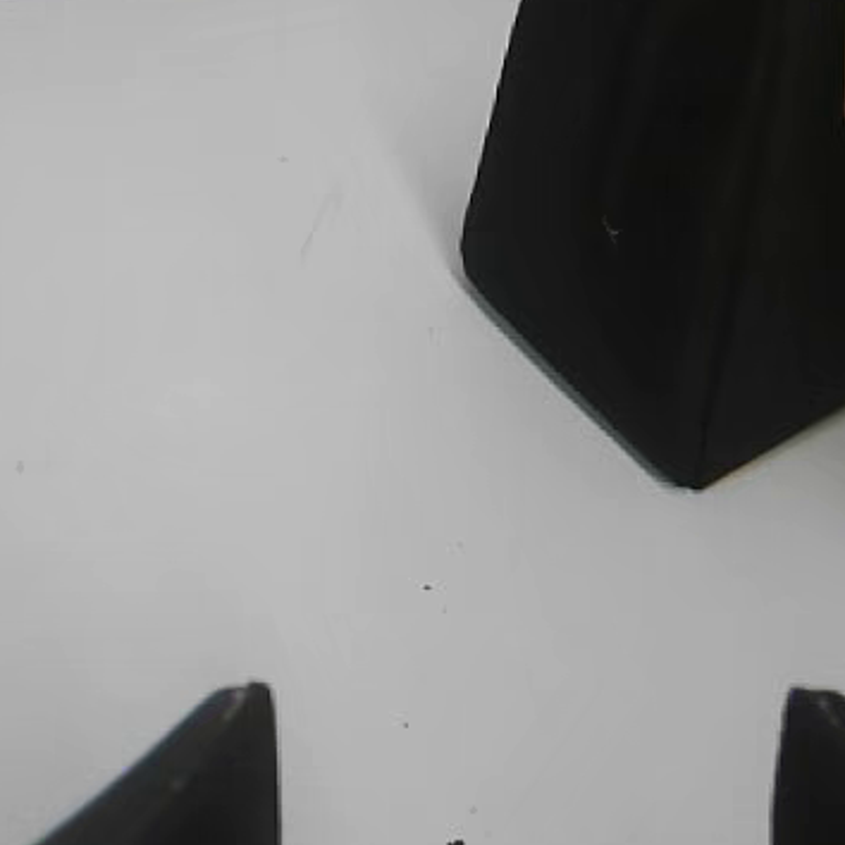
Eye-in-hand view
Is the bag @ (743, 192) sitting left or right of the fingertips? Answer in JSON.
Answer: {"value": "right"}
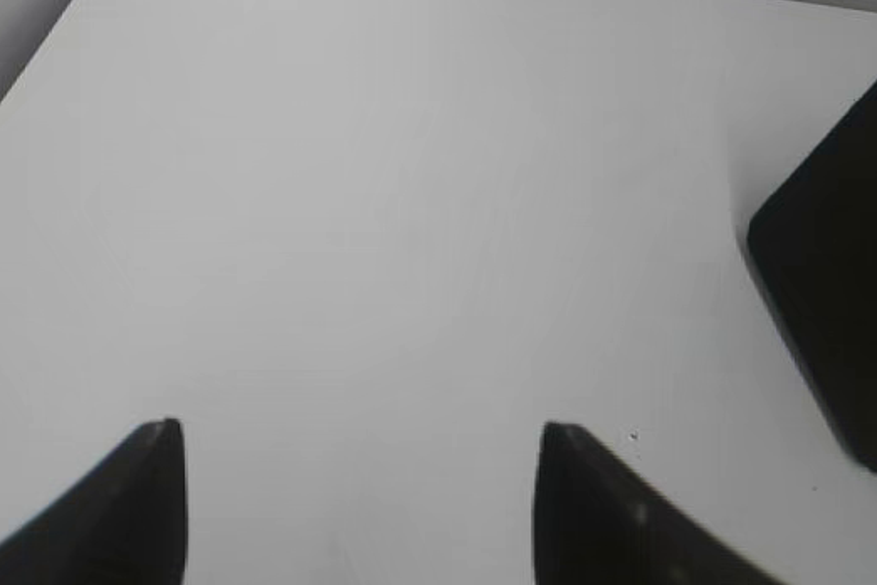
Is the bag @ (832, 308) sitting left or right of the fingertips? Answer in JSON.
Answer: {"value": "right"}
